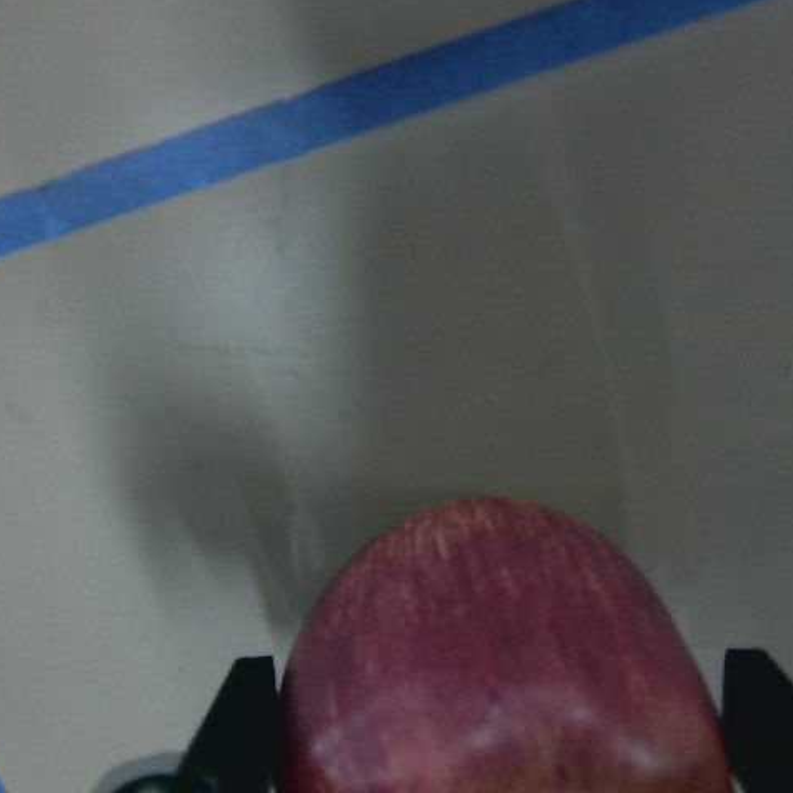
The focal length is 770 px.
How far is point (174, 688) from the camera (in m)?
0.172
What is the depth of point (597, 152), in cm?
14.3
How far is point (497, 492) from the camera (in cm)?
16.1
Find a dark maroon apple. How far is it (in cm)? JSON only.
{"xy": [488, 652], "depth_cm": 12.4}
